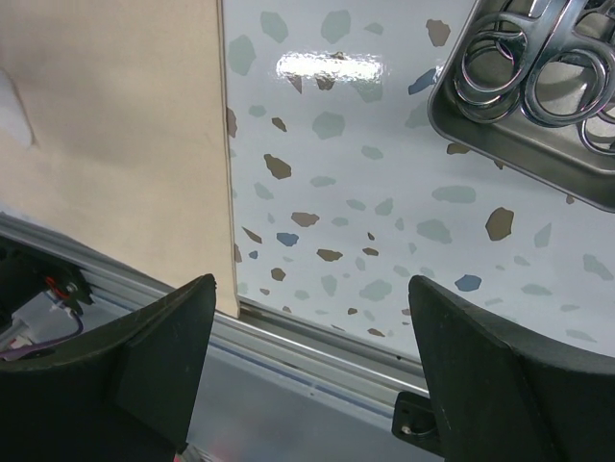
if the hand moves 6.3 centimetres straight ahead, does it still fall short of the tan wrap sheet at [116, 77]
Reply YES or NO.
YES
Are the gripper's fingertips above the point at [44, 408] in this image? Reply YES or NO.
YES
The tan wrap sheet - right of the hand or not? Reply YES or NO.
NO
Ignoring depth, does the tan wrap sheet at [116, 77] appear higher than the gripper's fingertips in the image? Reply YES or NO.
YES
